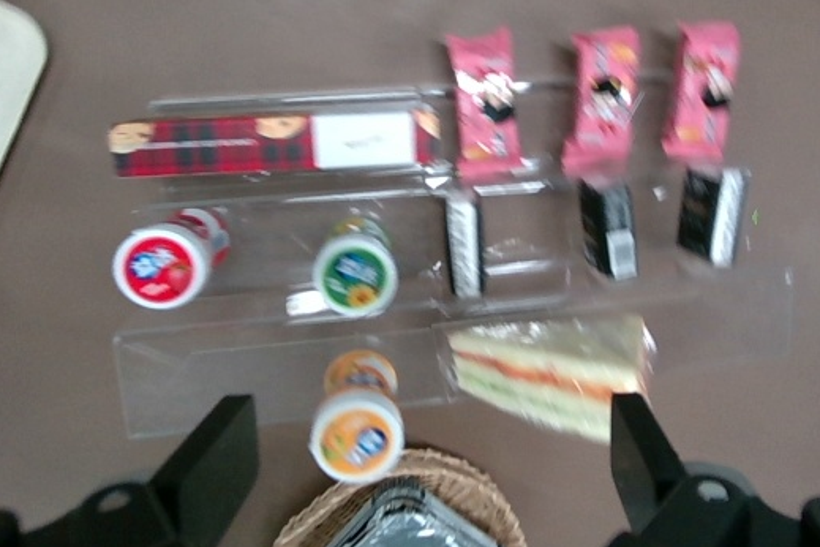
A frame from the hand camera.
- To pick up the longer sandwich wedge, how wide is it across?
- 7.7 centimetres
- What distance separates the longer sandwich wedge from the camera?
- 40.1 centimetres
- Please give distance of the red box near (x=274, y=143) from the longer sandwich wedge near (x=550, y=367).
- 25.7 centimetres
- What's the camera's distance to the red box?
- 45.4 centimetres
